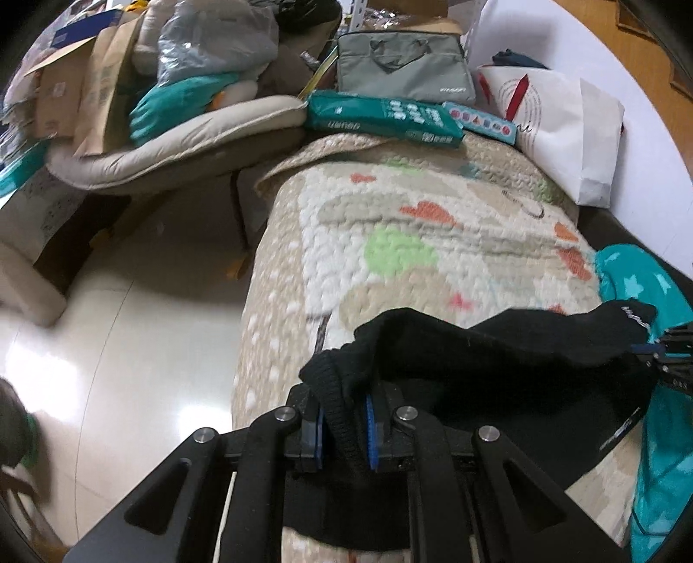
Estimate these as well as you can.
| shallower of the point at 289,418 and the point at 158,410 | point at 289,418 |
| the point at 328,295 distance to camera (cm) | 26.6 |
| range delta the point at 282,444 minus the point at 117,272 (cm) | -57.5 |
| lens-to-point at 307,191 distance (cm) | 38.4 |
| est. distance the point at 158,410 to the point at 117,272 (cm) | 51.3 |
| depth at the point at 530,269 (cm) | 34.6 |
